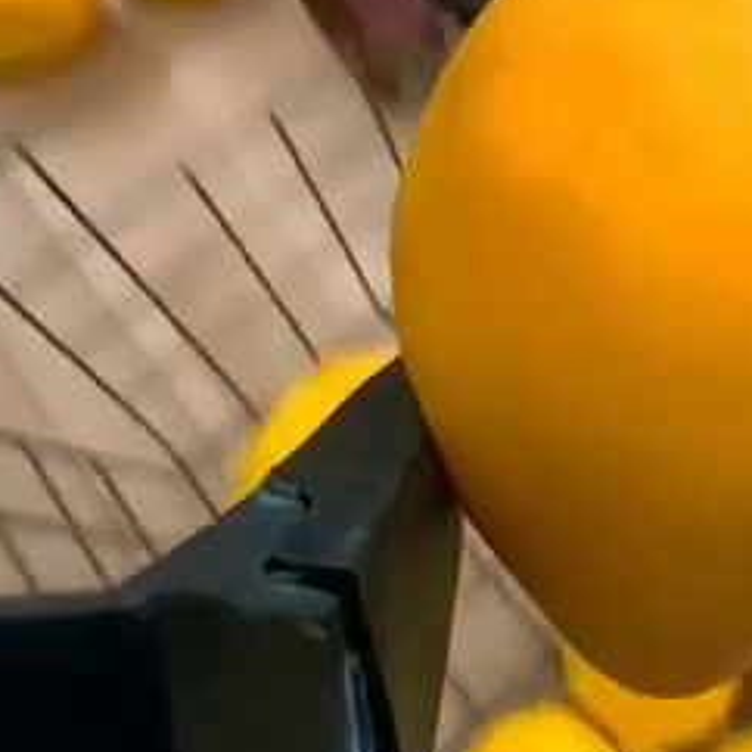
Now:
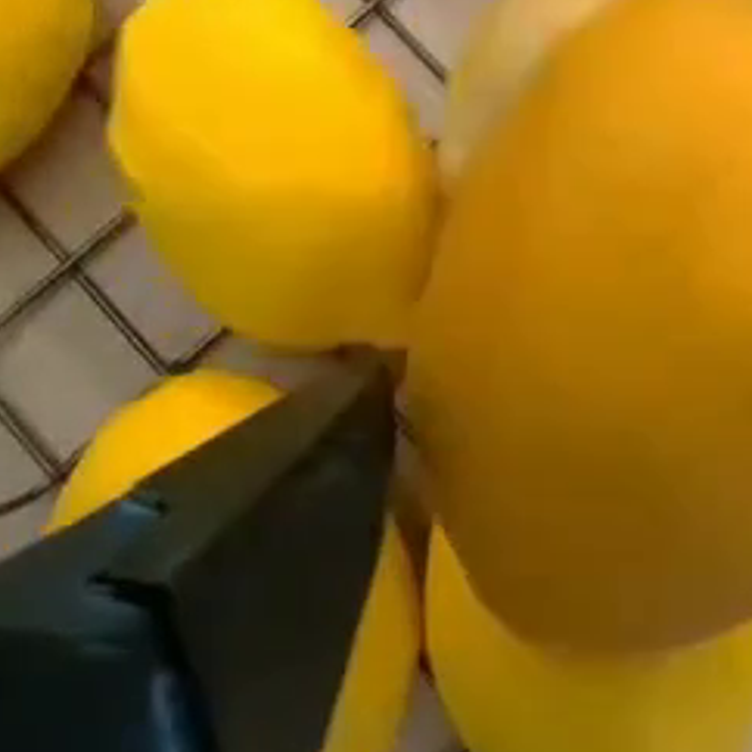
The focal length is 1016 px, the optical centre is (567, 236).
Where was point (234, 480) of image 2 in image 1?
on the gripper
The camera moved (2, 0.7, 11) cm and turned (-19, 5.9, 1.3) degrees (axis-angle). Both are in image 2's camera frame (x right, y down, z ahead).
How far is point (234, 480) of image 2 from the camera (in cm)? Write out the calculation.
In image 1: it moves with the camera, so can't triangulate
Depth ≈ 7.6 cm
